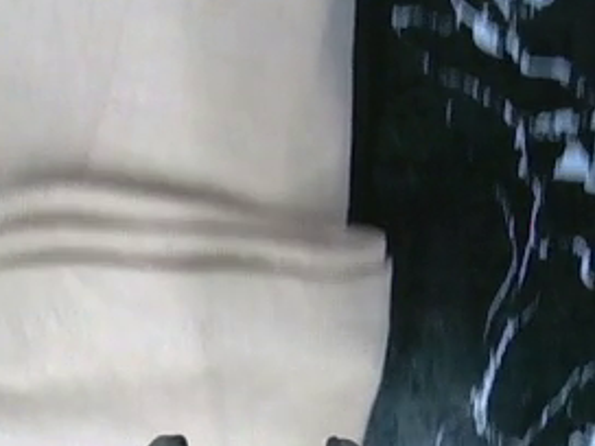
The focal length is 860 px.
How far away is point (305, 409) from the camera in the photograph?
0.20m

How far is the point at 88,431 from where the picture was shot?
217 millimetres

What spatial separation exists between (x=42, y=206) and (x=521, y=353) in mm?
114

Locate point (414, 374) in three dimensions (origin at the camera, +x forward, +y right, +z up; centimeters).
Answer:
(20.5, 2.8, -3.7)

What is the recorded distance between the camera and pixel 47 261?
194 millimetres

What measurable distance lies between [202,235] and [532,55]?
8.0 centimetres

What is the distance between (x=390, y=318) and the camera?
0.669 ft

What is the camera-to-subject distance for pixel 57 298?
20.1 centimetres

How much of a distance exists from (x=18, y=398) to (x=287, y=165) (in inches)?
3.72

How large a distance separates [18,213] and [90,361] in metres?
0.04

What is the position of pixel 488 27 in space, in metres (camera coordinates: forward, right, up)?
(0.189, 0.040, 0.041)

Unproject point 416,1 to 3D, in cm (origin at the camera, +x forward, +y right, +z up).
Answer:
(19.2, 2.5, 4.7)

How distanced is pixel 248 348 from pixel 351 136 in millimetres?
54

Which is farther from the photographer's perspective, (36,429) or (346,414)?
(36,429)

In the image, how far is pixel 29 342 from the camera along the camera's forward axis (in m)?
0.21

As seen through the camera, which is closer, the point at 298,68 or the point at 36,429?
the point at 298,68

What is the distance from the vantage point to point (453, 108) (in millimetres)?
193

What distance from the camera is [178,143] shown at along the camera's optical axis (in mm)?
199

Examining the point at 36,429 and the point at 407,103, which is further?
the point at 36,429

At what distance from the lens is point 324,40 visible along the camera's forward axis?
0.20 metres

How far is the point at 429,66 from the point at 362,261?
4.6 centimetres
